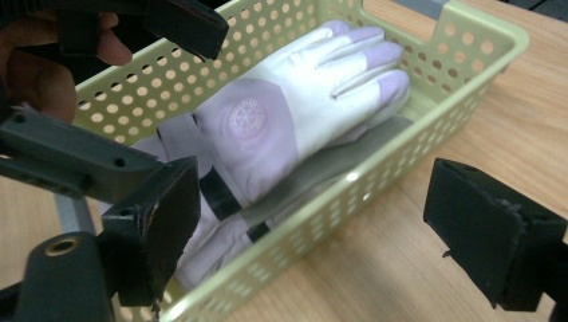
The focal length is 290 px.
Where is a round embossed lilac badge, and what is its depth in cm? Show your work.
Pixel: (247, 117)
Edge pixels: (247, 99), (247, 137)
Apparent size = 137 - 99 = 38 px
Real size ≈ 2.8 cm
Distance = focal length · real size / apparent size = 290 · 2.8 / 38 = 21.4 cm
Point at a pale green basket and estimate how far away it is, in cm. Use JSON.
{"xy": [141, 93], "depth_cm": 26.2}
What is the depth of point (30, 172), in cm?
8.9
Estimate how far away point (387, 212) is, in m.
0.219
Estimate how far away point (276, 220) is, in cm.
21.2
